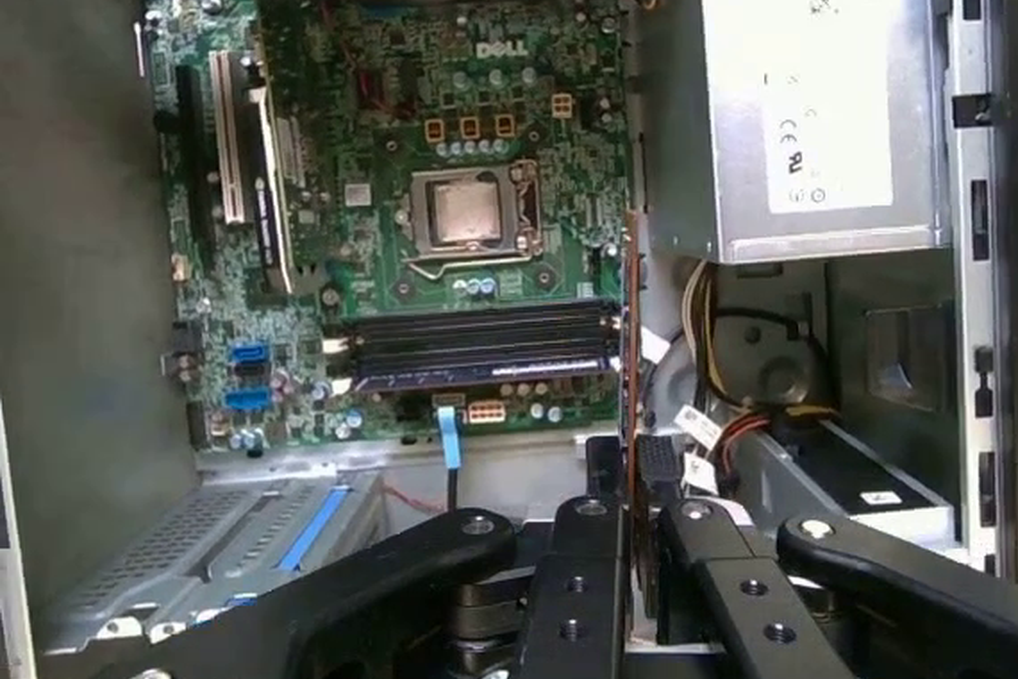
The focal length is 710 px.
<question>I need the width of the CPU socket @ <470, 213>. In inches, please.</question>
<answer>Looks like 1.8 inches.</answer>
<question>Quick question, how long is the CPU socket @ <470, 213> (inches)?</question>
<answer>About 2.6 inches, I think.</answer>
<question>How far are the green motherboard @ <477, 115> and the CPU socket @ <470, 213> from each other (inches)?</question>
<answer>Roughly 2.1 inches.</answer>
